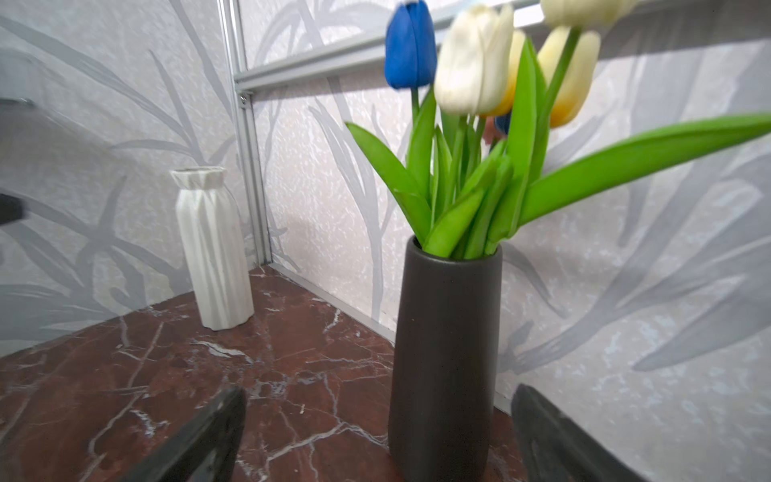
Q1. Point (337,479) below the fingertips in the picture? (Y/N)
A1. Y.

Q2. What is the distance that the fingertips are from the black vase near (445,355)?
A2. 12.1 cm.

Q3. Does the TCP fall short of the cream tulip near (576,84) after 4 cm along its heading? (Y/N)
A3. Y.

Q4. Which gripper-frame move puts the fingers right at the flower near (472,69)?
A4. Right by 4.8 cm, up by 9.9 cm and forward by 8.8 cm.

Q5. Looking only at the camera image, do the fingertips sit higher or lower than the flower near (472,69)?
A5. Lower.

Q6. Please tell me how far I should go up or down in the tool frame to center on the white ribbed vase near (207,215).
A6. Down by 5.6 cm.

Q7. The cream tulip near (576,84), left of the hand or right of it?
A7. Right.

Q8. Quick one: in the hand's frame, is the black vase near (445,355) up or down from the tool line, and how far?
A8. Down by 7.2 cm.

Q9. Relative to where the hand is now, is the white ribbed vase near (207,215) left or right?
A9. Left.

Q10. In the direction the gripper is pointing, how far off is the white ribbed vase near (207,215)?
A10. 31.0 cm.

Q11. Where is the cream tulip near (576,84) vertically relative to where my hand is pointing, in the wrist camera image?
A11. Up by 9.3 cm.

